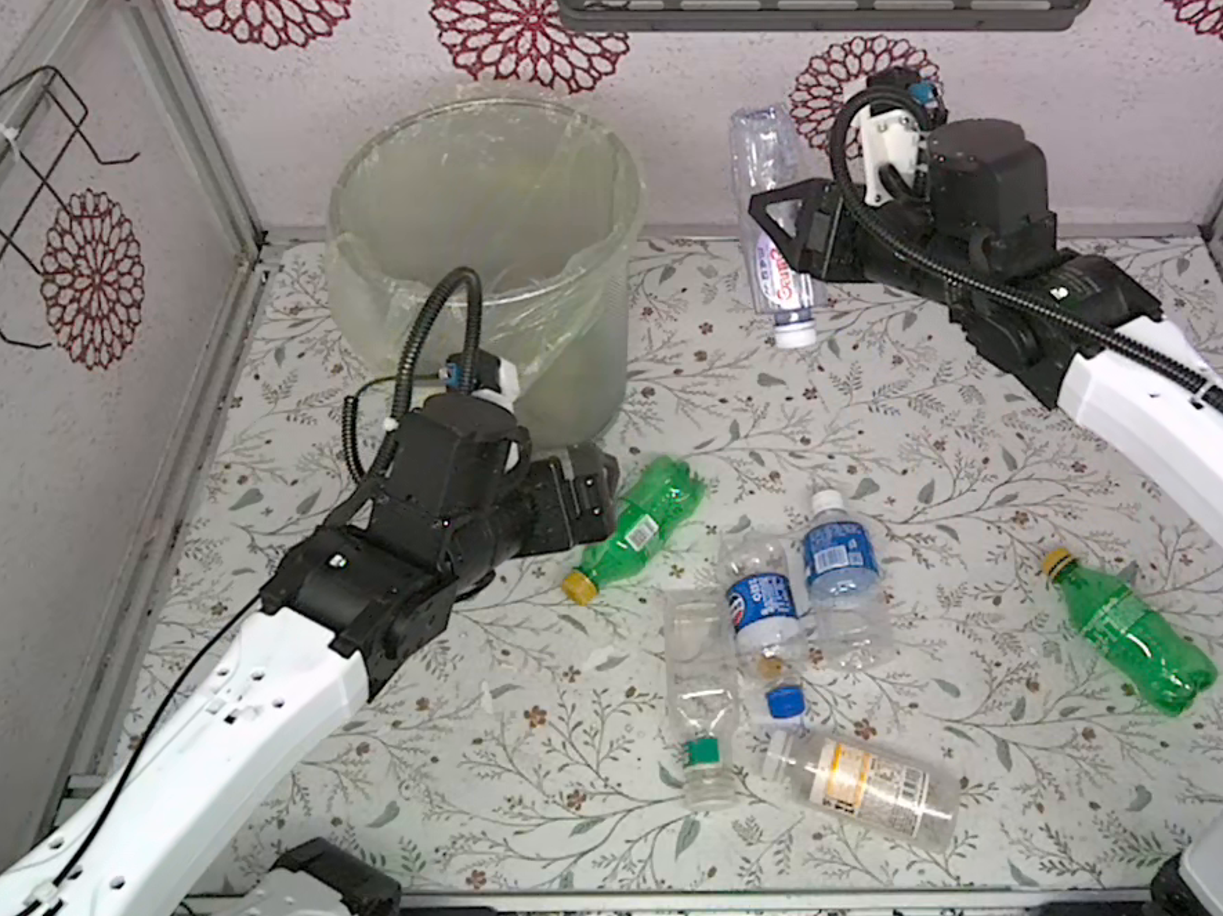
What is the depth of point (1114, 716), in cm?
87.4
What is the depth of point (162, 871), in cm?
43.9
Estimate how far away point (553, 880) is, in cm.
79.3
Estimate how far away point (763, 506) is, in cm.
100.1
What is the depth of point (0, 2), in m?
0.84
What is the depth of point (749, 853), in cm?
80.5
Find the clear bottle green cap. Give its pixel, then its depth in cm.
(702, 616), 88.2 cm
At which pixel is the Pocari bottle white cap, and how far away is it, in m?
(843, 616), 0.934 m
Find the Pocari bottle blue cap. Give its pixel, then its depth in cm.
(759, 592), 88.0 cm
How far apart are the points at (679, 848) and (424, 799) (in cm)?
20.9
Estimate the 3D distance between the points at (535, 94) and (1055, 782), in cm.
74.2
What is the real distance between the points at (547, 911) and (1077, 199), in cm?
96.6
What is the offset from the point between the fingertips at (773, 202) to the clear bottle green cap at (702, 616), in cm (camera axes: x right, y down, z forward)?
-5.2, 34.3, 10.3
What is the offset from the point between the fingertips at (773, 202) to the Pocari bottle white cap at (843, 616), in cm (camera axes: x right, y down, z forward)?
7.6, 35.7, 15.5
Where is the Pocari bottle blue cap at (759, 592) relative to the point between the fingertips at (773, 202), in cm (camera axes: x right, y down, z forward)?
-0.4, 32.1, 10.1
